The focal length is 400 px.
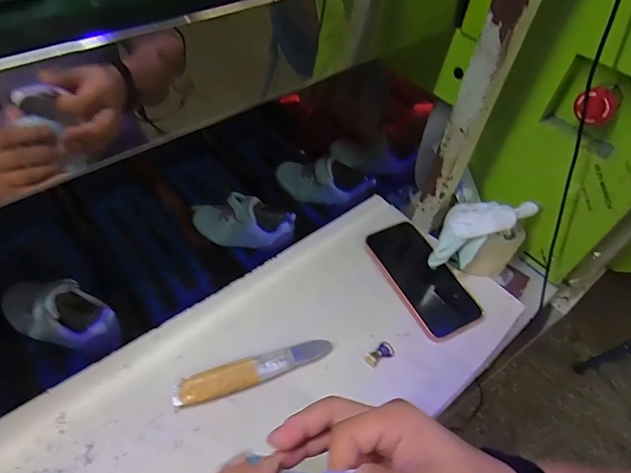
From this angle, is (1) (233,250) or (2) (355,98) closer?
(1) (233,250)

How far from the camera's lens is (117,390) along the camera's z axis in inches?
16.07

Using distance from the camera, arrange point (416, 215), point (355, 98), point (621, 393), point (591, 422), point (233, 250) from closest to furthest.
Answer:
point (416, 215) → point (233, 250) → point (355, 98) → point (591, 422) → point (621, 393)

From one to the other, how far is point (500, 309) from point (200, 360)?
1.184ft

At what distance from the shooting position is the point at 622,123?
0.399 meters

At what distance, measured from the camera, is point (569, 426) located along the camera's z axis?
4.058 feet

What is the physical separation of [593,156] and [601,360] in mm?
1347

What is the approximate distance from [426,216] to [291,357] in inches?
10.43

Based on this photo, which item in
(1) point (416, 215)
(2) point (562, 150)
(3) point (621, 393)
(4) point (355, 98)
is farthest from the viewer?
(3) point (621, 393)

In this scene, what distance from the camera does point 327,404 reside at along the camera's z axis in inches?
11.12

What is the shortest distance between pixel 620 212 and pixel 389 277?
0.859 feet

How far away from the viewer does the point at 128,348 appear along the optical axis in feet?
1.446

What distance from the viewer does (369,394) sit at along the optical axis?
1.404 ft

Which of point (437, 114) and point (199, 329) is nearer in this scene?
point (199, 329)

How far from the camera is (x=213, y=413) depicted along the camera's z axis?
402mm

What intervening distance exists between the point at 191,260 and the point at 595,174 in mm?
530

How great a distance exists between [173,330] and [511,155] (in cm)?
46.0

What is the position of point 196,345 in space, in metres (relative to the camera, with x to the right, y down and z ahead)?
(-0.132, 0.121, 0.440)

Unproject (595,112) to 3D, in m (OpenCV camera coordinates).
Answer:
(0.282, -0.125, 0.400)

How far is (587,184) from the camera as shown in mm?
443

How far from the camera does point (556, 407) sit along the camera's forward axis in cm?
127.7

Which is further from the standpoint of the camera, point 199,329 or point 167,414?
point 199,329

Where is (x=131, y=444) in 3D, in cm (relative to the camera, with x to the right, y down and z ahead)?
(-17.7, 19.9, 38.2)
